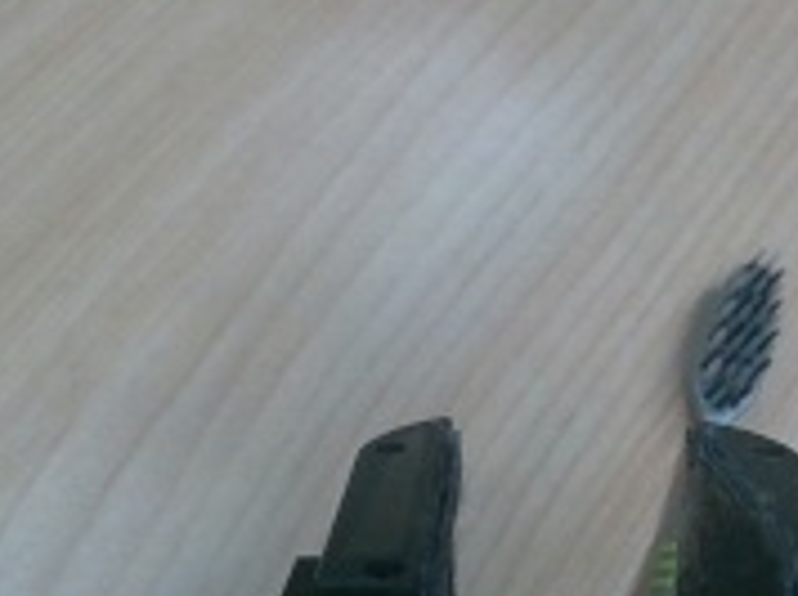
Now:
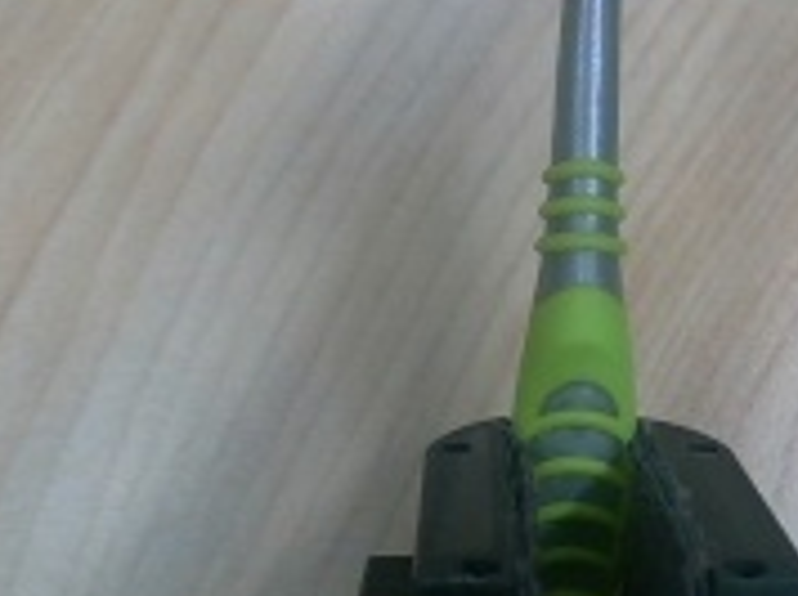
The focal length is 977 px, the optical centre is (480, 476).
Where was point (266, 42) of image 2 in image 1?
[348, 286]
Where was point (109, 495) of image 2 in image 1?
out of view
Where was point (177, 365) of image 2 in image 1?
[256, 529]
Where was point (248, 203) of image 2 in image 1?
[325, 406]
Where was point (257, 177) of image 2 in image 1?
[333, 386]
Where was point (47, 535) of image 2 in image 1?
out of view
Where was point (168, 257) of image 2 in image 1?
[255, 443]
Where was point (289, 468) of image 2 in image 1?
out of view
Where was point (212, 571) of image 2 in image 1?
out of view
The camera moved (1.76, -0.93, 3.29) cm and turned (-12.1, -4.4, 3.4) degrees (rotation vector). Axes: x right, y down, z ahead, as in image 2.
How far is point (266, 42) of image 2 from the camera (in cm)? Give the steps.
Same point in image 1: (348, 286)
Lens distortion: small
Without the rotation = (348, 286) rotated by (12.1, 4.4, -3.4) degrees = (400, 68)
Shift in x = 400 − 266 = 134 px
Pixels from centre = 400 − 480 = -80 px
Depth = (focal length × move right − pixels from centre × move ahead) / shift = (977 × 1.76 − (-80) × 3.29) / 134 = (1719.52 − (-263.2)) / 134 = 1982.72 / 134 = 14.8 cm
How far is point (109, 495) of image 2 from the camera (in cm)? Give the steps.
Same point in image 1: out of view, so can't triangulate
Estimated depth ≈ 14.3 cm
